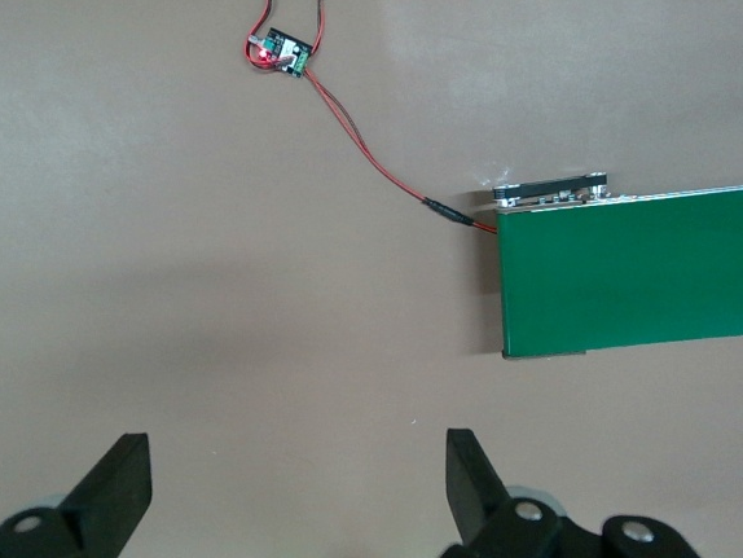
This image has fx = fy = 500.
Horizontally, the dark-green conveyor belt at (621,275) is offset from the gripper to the right.
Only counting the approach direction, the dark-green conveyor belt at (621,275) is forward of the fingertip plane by 13.1 in.
